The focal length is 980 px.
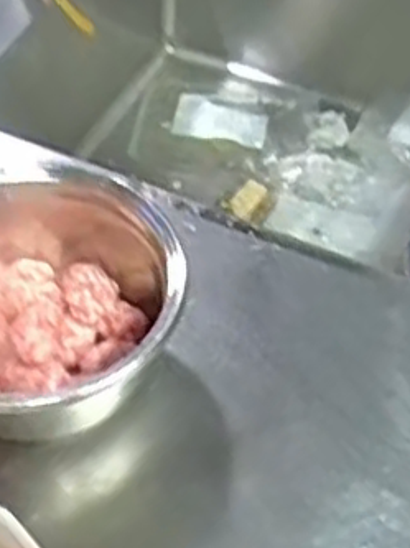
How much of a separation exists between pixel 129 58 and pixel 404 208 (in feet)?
1.52

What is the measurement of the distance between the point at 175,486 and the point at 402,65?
0.83 m

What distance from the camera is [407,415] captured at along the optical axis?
28.95 inches

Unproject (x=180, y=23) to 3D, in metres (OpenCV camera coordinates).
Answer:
(-0.034, -0.353, 1.424)

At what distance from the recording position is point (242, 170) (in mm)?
1310

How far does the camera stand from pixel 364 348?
78.5 centimetres

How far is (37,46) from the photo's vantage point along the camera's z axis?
3.895 ft

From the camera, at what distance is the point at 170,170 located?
4.295 ft

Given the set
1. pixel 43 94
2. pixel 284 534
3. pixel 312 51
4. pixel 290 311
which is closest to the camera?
pixel 284 534

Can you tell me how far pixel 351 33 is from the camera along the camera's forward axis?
1.37m

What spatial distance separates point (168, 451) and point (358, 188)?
0.64m

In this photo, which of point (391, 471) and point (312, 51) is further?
point (312, 51)

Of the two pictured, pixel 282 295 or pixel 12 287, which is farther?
pixel 282 295

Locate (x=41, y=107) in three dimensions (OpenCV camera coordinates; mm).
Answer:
(-208, -211, 1283)

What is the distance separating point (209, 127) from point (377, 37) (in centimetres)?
25.8

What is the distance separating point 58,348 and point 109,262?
108 mm

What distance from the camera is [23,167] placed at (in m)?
0.91

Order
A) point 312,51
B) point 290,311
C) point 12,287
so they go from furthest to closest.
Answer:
point 312,51 → point 290,311 → point 12,287

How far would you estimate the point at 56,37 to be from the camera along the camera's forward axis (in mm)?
1272

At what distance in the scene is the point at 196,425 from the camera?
0.73 m

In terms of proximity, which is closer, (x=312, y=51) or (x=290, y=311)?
(x=290, y=311)

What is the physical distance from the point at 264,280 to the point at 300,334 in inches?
2.44

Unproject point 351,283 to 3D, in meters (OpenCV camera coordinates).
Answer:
(0.125, 0.009, 0.830)
